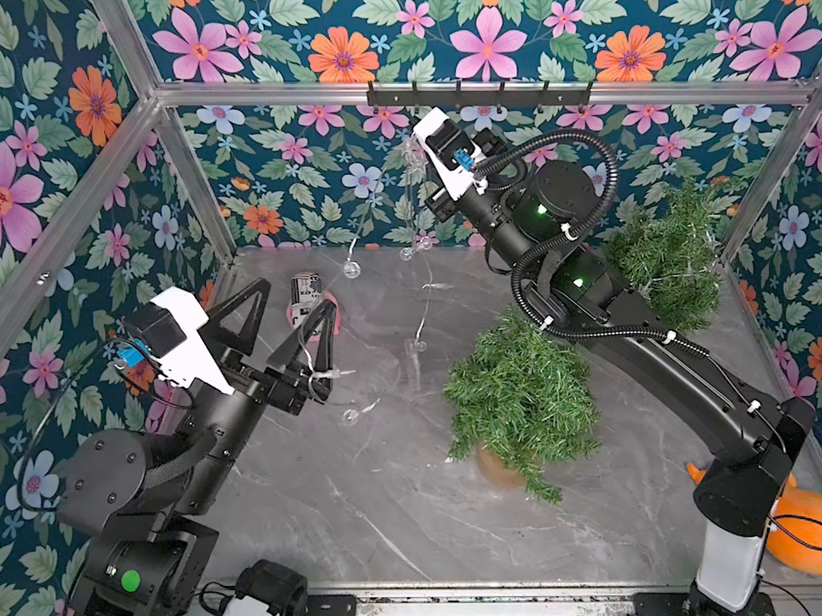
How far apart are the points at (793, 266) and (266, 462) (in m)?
1.07
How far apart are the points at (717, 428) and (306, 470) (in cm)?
67.8
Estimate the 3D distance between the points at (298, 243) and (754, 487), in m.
1.06
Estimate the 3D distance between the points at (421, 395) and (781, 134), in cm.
86.7
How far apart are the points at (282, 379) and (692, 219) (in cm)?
59.9
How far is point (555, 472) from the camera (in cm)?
89.2
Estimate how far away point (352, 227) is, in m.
1.21
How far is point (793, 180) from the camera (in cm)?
104.2
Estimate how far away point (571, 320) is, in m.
0.51
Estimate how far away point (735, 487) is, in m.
0.47
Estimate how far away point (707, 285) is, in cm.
83.6
